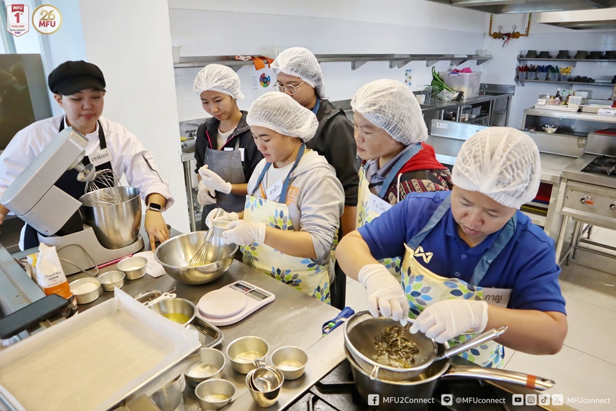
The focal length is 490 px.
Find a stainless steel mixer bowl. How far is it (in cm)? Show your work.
Location: (186, 251)
Endpoints: (154, 257), (233, 258)
Size in the image = sqrt((233 - 154)^2 + (258 - 257)^2) = 79 px
True size: about 28.4 cm
Distance from the camera = focal length * true size / size in the image = 490 * 28.4 / 79 = 176.2 cm
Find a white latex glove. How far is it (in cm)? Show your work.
Location: (451, 318)
Endpoints: (411, 327), (487, 312)
Size in the image = sqrt((487 - 411)^2 + (327 - 312)^2) = 77 px
True size: about 19.3 cm
Distance from the camera = focal length * true size / size in the image = 490 * 19.3 / 77 = 122.8 cm
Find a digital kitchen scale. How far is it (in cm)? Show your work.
Location: (232, 302)
Endpoints: (198, 312), (271, 292)
Size in the image = sqrt((271 - 198)^2 + (312 - 292)^2) = 76 px
True size: about 23.9 cm
Distance from the camera = focal length * true size / size in the image = 490 * 23.9 / 76 = 154.1 cm
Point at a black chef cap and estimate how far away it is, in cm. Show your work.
Location: (76, 77)
Endpoints: (47, 80), (102, 75)
Size in the image = sqrt((102 - 47)^2 + (80 - 75)^2) = 55 px
True size: about 21.3 cm
Distance from the camera = focal length * true size / size in the image = 490 * 21.3 / 55 = 189.8 cm
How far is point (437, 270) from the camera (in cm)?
141.5
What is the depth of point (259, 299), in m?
1.579
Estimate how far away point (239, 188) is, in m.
2.278
